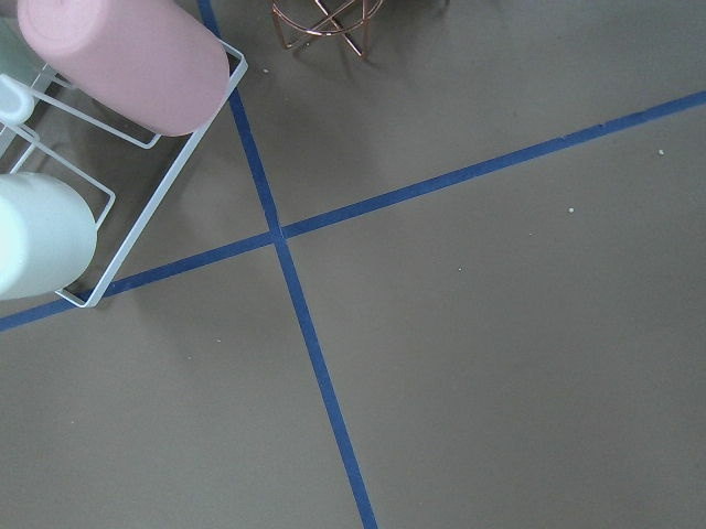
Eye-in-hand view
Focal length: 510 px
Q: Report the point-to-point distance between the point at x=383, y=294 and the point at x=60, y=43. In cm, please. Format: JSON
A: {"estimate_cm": 25.5}
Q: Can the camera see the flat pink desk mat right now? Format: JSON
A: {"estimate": false}
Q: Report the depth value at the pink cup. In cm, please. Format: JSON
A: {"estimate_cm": 25.7}
